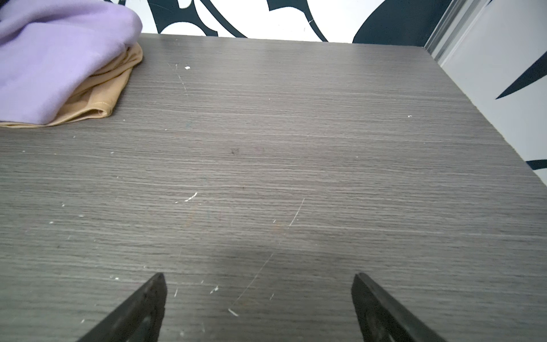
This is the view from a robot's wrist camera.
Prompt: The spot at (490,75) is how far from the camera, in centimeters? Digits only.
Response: 31.0

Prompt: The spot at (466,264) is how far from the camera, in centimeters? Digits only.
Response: 14.2

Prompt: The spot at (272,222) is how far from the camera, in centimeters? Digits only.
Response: 15.8

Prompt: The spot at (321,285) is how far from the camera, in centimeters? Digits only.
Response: 13.2

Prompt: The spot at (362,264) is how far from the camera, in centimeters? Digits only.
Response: 14.0

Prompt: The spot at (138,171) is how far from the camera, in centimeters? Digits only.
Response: 18.3

